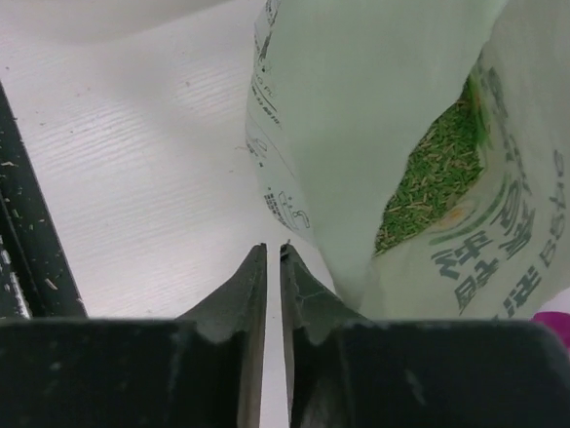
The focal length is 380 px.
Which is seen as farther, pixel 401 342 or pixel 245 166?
pixel 245 166

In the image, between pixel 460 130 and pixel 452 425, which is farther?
pixel 460 130

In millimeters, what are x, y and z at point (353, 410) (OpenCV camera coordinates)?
(5, 16, 31)

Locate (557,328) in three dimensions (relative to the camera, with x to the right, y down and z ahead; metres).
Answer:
(0.222, 0.093, 0.311)

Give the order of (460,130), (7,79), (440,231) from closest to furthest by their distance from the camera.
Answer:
1. (440,231)
2. (460,130)
3. (7,79)

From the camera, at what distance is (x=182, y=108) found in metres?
0.326

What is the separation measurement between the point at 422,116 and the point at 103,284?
317 mm

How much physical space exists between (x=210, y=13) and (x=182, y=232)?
0.192m

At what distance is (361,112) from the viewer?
3.95 inches

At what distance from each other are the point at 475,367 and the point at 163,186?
1.054ft

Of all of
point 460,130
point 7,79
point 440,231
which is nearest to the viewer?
point 440,231

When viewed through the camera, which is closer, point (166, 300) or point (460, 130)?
point (460, 130)

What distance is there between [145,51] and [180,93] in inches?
1.85

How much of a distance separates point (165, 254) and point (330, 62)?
266 mm

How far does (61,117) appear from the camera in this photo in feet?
1.054

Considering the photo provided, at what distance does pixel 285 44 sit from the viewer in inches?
4.50

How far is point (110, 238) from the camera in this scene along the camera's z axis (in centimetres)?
32.7

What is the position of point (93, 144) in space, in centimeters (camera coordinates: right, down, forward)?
(-16.6, -6.0, 32.3)

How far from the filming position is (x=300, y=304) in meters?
0.089

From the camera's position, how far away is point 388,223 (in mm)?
227

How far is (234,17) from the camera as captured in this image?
1.069 feet

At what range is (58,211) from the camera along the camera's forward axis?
324 millimetres

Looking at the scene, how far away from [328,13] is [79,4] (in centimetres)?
31.4
